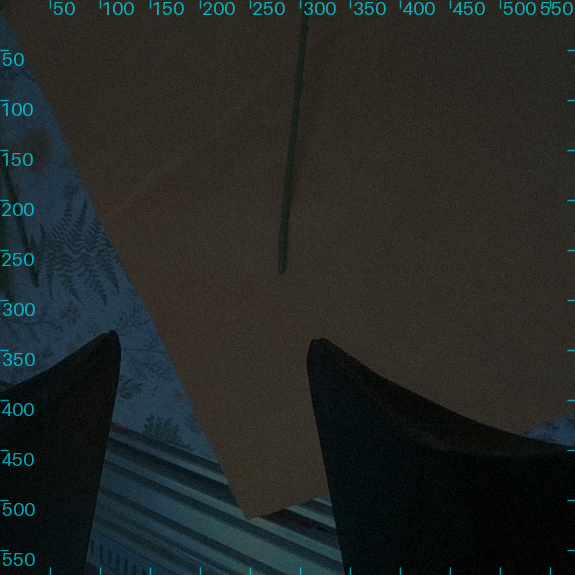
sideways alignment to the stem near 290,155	5 centimeters to the right
